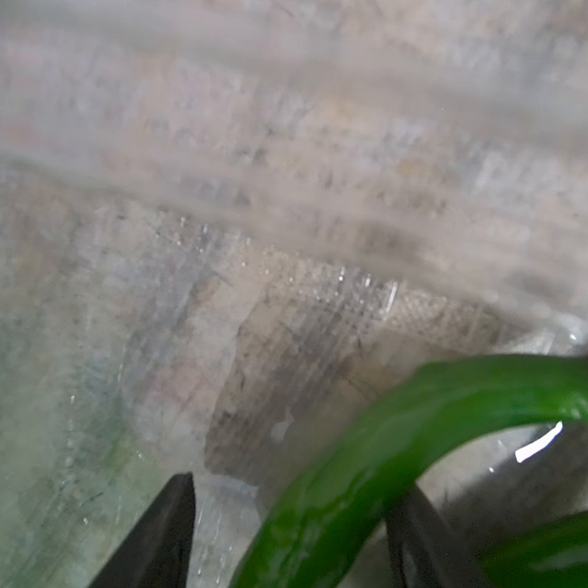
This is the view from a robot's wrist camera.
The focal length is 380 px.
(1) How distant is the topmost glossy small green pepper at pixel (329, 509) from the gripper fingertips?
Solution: I estimate 1.9 centimeters.
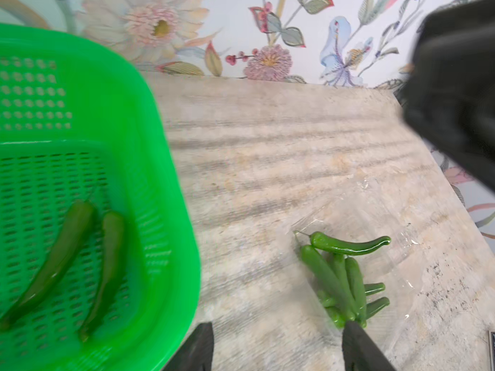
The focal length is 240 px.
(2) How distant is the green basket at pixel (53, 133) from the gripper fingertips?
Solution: I estimate 29.5 centimeters.
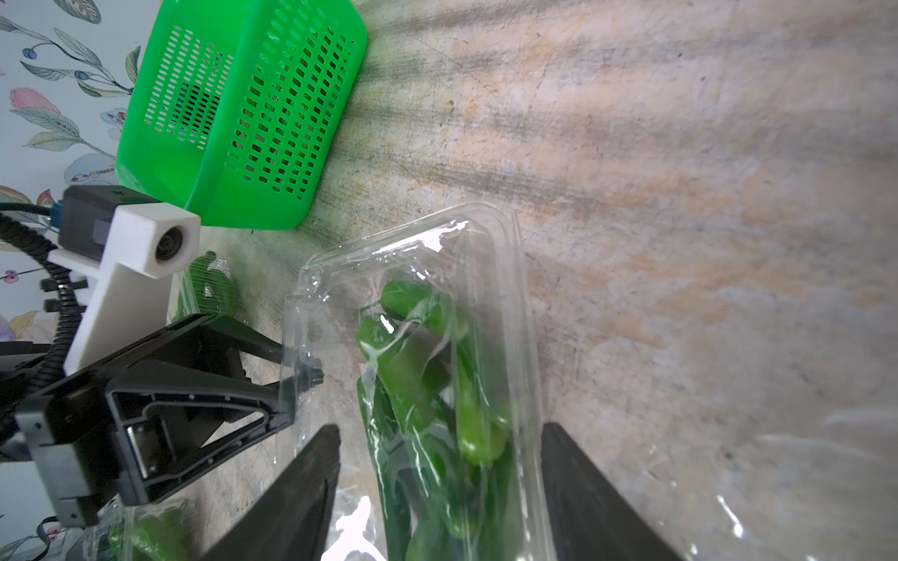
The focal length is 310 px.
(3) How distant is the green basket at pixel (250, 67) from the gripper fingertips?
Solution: I estimate 24.1 centimeters.
